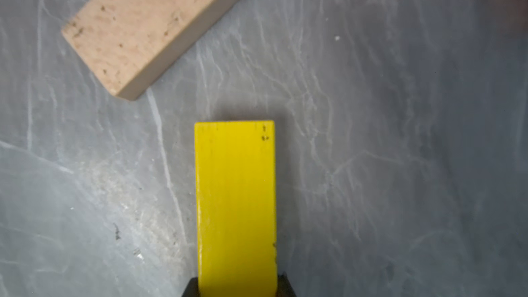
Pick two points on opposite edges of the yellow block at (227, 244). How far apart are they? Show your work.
Real size ~ 2.8 cm
Edge pixels: (197, 245), (276, 244)
Size in pixels = sqrt((276 - 197)**2 + (245 - 244)**2) = 79 px
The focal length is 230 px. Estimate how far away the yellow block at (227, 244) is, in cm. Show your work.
Distance = focal length * real size / size in pixels = 230 * 2.8 / 79 = 8.2 cm
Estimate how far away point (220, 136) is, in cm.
8.2
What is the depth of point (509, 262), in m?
0.103
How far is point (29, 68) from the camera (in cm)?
9.9
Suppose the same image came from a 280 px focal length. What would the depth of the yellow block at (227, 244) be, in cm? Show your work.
Distance = focal length * real size / size in pixels = 280 * 2.8 / 79 = 9.9 cm
